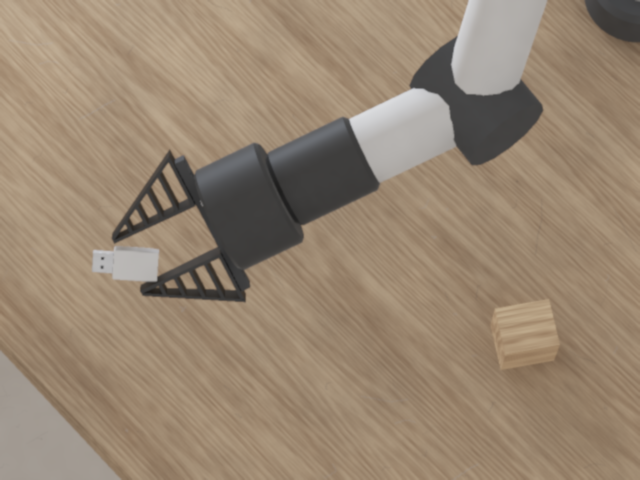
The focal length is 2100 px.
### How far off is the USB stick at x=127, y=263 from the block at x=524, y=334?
approx. 0.25 m

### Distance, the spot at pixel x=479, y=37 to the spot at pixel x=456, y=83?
approx. 0.04 m

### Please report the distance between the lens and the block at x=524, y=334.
approx. 1.29 m

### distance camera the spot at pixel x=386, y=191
approx. 1.36 m

